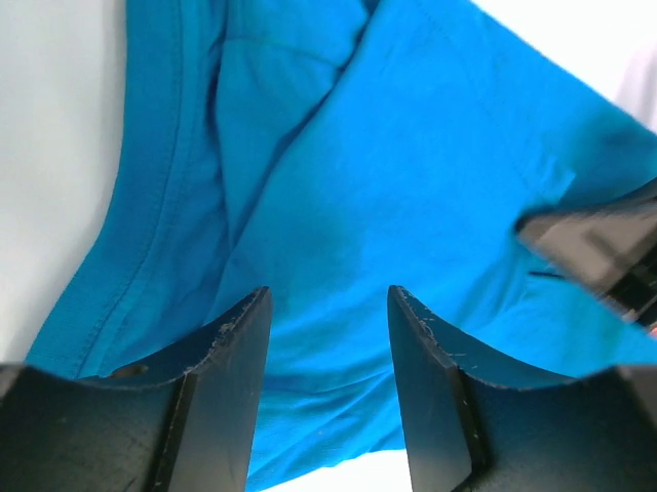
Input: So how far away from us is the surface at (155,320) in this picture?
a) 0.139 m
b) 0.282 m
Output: a) 0.139 m
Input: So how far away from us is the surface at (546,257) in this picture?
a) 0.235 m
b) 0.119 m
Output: a) 0.235 m
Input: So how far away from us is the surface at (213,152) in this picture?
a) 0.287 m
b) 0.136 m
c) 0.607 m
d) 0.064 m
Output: b) 0.136 m
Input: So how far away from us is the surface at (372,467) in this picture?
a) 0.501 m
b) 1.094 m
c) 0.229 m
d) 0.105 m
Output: c) 0.229 m
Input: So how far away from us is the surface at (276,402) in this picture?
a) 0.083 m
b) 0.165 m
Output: b) 0.165 m
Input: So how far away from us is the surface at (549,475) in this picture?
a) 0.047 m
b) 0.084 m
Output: a) 0.047 m
